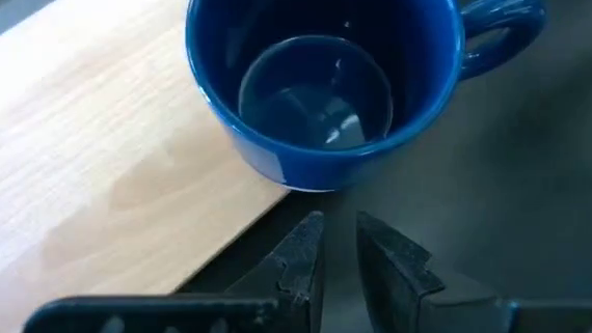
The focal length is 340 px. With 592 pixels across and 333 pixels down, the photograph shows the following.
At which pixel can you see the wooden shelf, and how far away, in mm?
[79,164], 198 mm

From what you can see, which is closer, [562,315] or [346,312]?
[562,315]

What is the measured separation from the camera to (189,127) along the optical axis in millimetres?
204

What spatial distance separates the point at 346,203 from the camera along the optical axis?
23.9 cm

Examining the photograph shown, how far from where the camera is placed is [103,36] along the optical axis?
216 millimetres

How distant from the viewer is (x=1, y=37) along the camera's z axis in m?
0.214

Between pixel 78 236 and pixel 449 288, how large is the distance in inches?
7.81

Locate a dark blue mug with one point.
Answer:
(323, 81)

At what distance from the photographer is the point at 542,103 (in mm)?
253

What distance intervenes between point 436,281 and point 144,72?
8.17 inches

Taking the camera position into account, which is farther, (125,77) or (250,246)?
(250,246)

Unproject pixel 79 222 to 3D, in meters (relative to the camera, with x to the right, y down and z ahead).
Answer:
(-0.121, 0.031, 0.191)

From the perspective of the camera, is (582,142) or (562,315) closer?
(562,315)

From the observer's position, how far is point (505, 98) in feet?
0.833

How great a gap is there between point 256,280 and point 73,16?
236mm

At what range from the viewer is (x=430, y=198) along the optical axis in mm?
239

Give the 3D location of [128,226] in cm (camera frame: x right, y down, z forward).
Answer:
(-9.4, 3.4, 19.1)

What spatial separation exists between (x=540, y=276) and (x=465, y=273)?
0.176ft

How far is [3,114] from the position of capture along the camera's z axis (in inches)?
8.01
